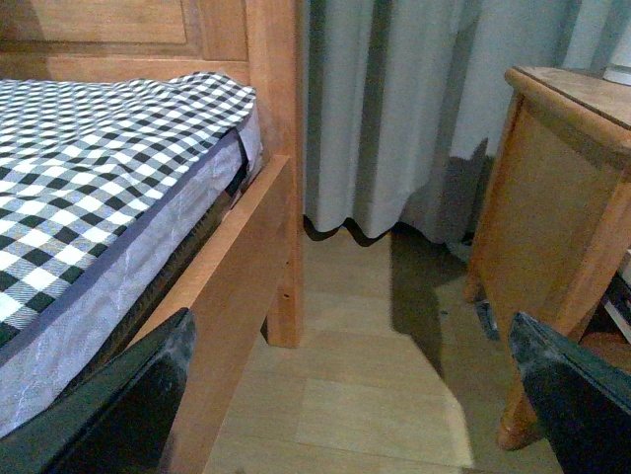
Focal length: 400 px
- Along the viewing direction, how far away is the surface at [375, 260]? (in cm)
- 104.5 cm
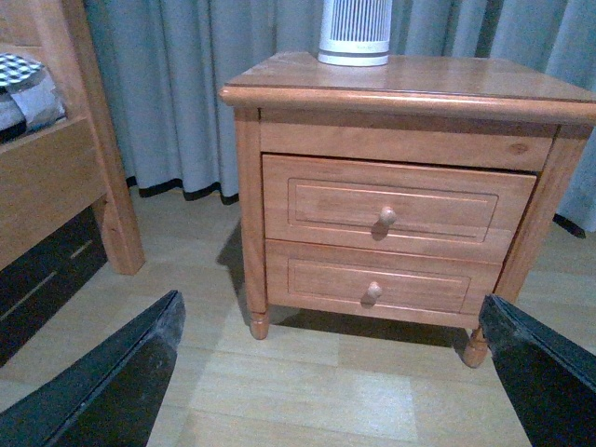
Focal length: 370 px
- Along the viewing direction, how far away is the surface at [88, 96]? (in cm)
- 65.4 cm
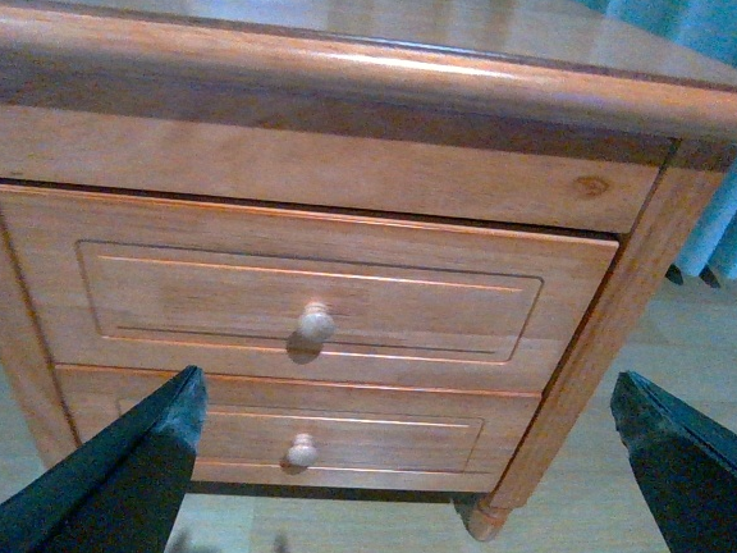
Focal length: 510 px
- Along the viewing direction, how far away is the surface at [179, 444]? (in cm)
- 8.8 cm
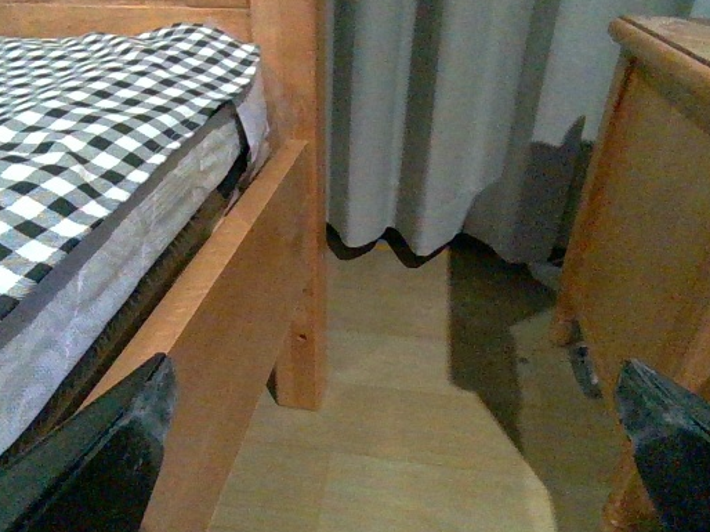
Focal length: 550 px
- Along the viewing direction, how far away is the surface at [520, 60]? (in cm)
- 91.9 cm
